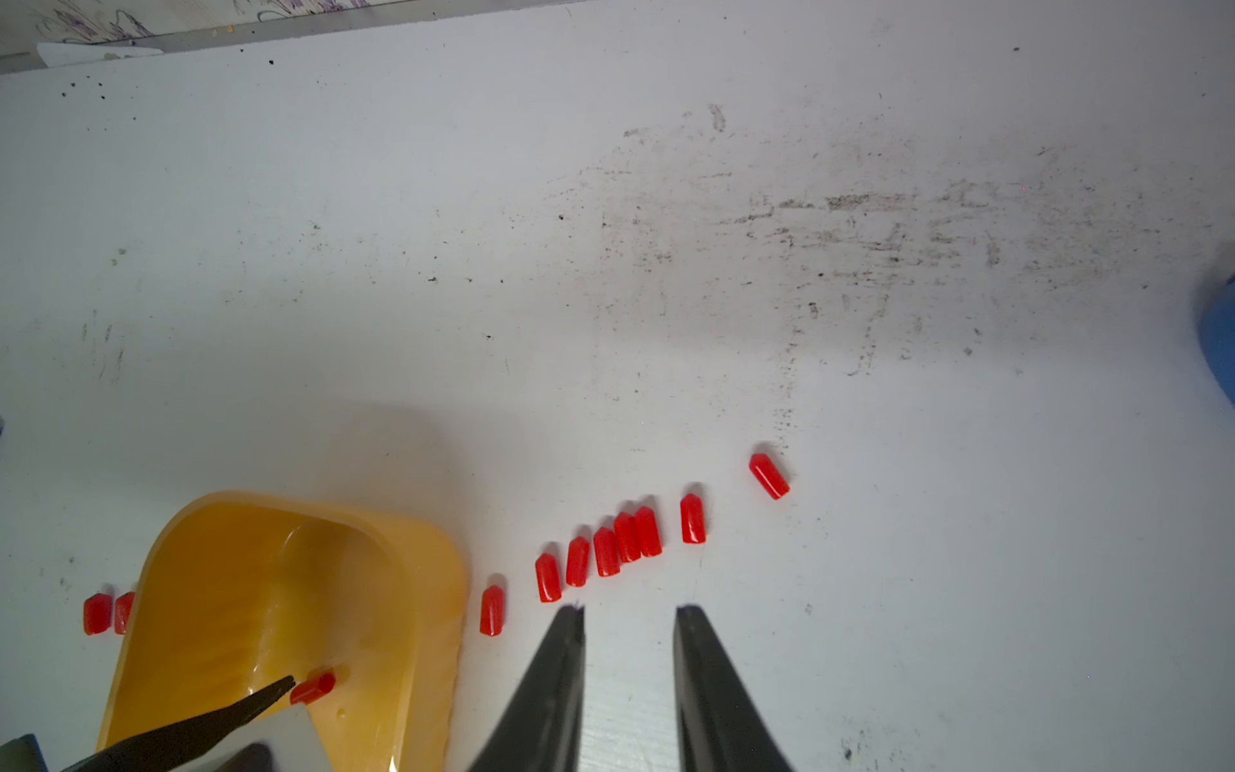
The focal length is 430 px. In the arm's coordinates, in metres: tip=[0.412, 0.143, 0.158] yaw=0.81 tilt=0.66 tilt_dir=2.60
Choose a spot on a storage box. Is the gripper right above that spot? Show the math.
Storage box: at (220, 567)
Going straight down, the gripper lands at: (667, 533)
Gap right in the image ≈ -0.261 m
Gap up in the image ≈ -0.022 m
Image right, in the arm's axes = (cos(yaw), sin(yaw)) = (cos(0.81), sin(0.81)) = (0.689, 0.724)
Image up, in the arm's axes = (-sin(yaw), cos(yaw)) = (-0.724, 0.689)
Move = gap right · image right + gap up · image up = -0.261 · (0.689, 0.724) + (-0.022) · (-0.724, 0.689) = (-0.164, -0.204) m
Goal = tip + move = (0.412, 0.143) + (-0.164, -0.204) = (0.248, -0.061) m
Distance to move = √((-0.164)² + (-0.204)²) = 0.262 m
Lined up (within 0.02 m)? 0.262 ≥ 0.02, so no
